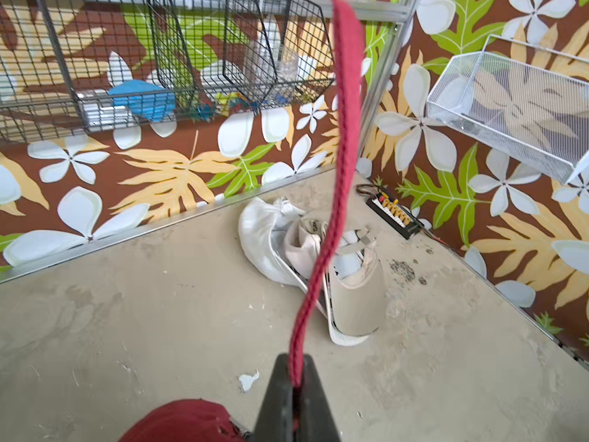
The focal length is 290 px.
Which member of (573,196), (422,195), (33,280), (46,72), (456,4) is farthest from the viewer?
(422,195)

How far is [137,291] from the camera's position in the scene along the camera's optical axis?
49.7 cm

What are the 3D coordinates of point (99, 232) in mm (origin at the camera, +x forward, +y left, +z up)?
(567, 373, -19)

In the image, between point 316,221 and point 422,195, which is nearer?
point 316,221

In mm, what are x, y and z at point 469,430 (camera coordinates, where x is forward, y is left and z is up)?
(454, -264, -295)

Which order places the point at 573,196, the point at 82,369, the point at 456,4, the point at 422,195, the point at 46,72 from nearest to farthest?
the point at 46,72 → the point at 82,369 → the point at 573,196 → the point at 456,4 → the point at 422,195

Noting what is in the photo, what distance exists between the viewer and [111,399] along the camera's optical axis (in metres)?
0.39

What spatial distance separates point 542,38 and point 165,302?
790mm

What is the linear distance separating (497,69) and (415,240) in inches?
14.86

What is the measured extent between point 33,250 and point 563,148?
966 millimetres

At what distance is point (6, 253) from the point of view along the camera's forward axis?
48.8cm

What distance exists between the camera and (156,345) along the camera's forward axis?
44.8 cm

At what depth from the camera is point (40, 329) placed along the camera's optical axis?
43.3 cm

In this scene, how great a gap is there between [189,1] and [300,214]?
1.429 feet

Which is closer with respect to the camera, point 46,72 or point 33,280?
point 46,72

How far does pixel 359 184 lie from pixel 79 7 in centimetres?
65.7

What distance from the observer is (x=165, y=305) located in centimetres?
49.1

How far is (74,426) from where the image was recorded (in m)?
0.37

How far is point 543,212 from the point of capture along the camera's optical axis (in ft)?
1.96

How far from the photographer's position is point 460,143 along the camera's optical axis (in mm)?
683

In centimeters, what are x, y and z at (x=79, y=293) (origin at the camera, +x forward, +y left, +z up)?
(47.7, 34.3, -10.7)

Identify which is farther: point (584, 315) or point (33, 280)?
point (584, 315)

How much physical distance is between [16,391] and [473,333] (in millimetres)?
719
